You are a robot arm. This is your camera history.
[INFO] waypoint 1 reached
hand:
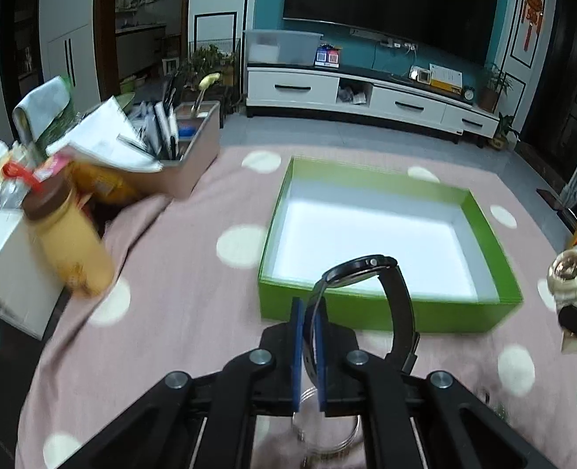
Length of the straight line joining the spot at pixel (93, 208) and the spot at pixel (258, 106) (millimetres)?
1613
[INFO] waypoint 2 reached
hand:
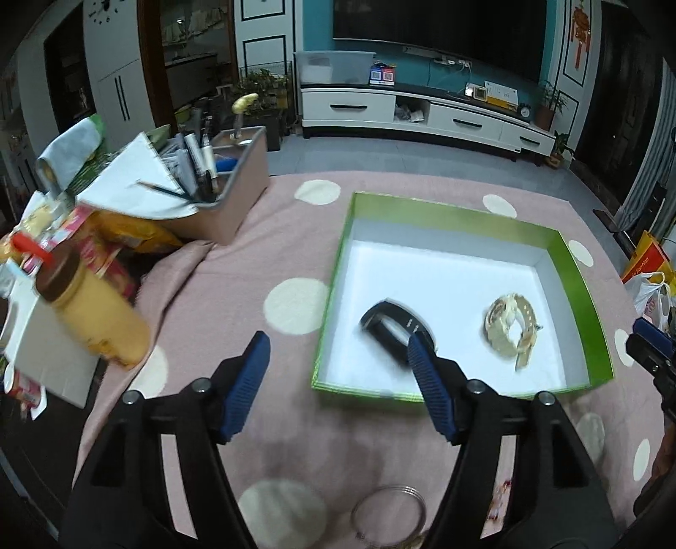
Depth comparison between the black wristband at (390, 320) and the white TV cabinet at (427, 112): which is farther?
white TV cabinet
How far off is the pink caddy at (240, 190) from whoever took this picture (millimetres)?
321
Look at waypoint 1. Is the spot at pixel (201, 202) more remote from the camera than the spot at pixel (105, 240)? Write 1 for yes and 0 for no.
1
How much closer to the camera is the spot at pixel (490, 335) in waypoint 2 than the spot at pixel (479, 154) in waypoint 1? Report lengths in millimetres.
1554
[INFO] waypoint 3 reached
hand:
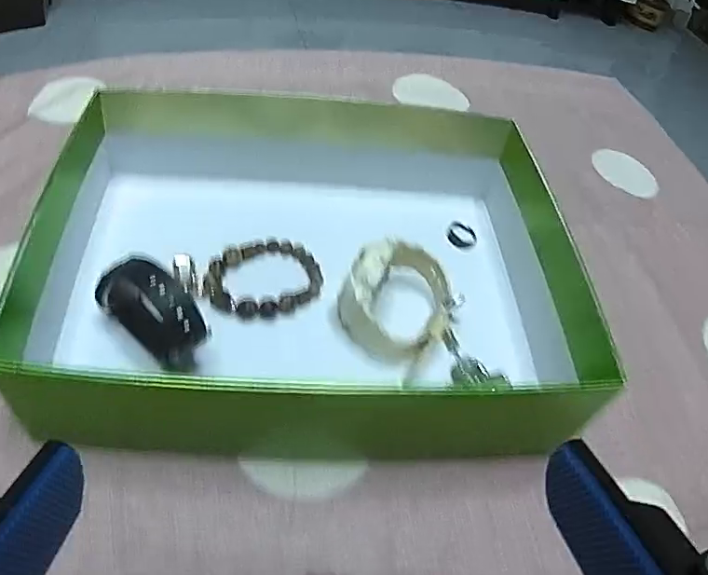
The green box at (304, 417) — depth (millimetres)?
226
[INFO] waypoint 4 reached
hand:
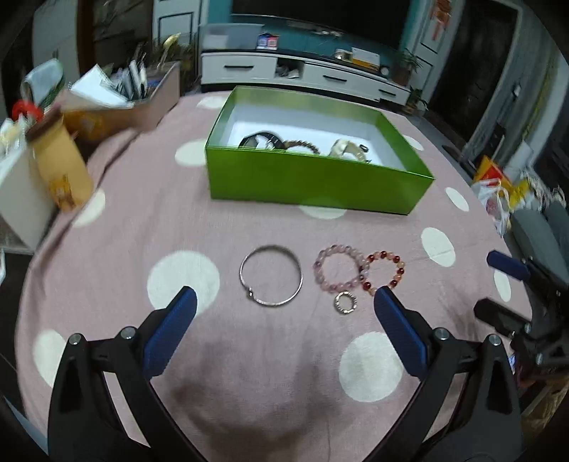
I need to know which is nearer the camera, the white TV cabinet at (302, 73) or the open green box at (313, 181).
open green box
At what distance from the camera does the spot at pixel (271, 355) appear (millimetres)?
155
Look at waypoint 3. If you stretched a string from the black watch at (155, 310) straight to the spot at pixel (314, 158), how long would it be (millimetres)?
170
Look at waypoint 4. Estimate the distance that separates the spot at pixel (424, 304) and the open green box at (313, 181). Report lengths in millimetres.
191
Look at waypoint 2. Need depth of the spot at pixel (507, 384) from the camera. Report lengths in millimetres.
195
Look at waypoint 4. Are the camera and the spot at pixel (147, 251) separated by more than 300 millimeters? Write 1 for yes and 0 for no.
0
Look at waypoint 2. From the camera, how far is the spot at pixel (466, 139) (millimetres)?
1535
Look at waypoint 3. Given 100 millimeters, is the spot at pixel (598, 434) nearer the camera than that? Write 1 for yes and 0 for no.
0
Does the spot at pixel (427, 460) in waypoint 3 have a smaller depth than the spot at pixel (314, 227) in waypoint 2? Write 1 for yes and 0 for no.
1
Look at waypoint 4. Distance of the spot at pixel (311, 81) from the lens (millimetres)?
1587
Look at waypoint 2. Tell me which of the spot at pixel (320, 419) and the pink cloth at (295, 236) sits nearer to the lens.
spot at pixel (320, 419)
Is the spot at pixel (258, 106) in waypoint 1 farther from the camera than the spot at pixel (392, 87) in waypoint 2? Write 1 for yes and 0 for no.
1
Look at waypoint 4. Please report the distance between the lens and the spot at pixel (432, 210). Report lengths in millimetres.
308
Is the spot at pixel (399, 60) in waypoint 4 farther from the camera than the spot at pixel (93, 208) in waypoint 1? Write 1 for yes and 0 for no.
1
